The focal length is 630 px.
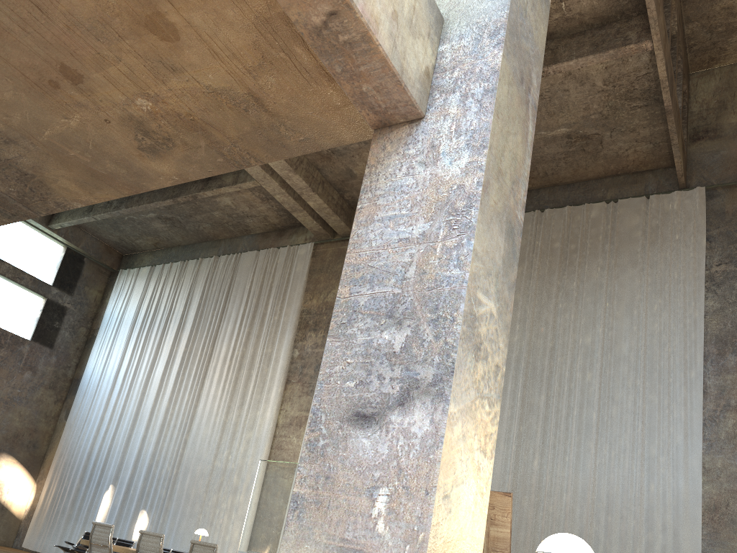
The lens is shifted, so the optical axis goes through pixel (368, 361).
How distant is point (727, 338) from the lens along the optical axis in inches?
410

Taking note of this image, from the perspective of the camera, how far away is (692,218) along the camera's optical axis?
1129 centimetres

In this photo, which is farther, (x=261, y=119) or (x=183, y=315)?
(x=183, y=315)

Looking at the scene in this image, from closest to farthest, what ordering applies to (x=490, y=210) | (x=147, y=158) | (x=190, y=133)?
1. (x=490, y=210)
2. (x=190, y=133)
3. (x=147, y=158)

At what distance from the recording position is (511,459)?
1125cm

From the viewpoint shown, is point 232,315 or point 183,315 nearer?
point 232,315

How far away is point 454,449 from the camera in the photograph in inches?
108

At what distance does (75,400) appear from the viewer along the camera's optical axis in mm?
18606

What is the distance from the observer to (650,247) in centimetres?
1152

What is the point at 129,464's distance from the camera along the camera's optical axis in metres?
16.3

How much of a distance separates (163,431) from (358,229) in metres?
14.1

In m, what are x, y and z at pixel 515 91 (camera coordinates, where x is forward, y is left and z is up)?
(3.50, -0.81, 1.49)

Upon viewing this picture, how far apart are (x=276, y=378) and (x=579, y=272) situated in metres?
7.14

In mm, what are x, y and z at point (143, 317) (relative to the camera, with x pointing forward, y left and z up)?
(18420, 6550, 1307)

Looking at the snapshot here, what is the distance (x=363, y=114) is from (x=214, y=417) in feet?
41.9

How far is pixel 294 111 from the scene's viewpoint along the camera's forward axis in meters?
4.36

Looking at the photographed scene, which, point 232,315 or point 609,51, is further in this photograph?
point 232,315

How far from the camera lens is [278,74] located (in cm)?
406

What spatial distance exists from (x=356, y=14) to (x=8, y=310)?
44.8 meters

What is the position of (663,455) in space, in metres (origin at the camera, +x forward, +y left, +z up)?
(10.06, -4.70, -1.48)

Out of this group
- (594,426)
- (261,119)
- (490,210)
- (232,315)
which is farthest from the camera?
(232,315)

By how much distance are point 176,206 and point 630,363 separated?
1216cm

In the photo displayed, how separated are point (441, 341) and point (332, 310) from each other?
40.5ft
